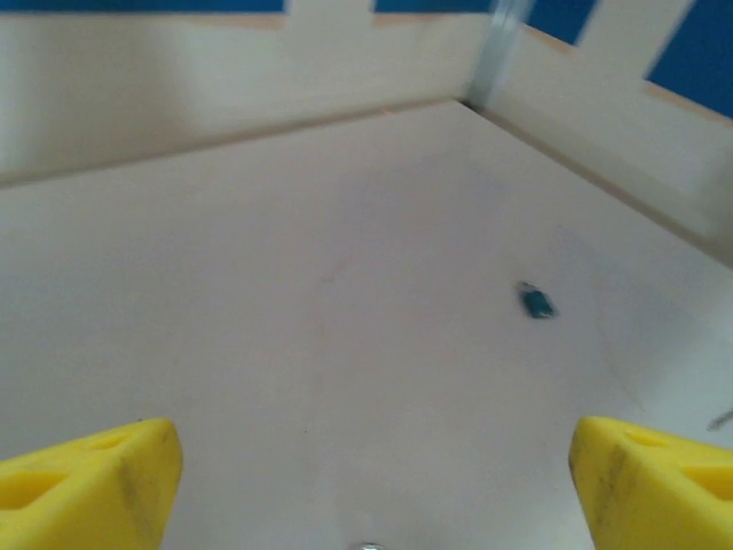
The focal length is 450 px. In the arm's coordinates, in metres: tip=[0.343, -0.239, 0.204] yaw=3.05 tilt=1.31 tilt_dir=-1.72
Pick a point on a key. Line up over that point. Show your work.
Key: at (535, 301)
Spot straight below the gripper: below the image
Error right in the image: about 0.186 m
Error up in the image: about 0.247 m
Image right, in the arm's axes = (cos(yaw), sin(yaw)) = (cos(3.05), sin(3.05)) = (-0.996, 0.091)
Image up, in the arm's axes = (-sin(yaw), cos(yaw)) = (-0.091, -0.996)
Move = error right * image right + error up * image up = 0.186 * (-0.996, 0.091) + 0.247 * (-0.091, -0.996) = (-0.208, -0.229) m
Goal = tip + move = (0.343, -0.239) + (-0.208, -0.229) = (0.135, -0.468) m
Distance to move = sqrt((-0.208)^2 + (-0.229)^2) = 0.309 m
Lined up already (within 0.02 m)? 0.309 >= 0.02, so no
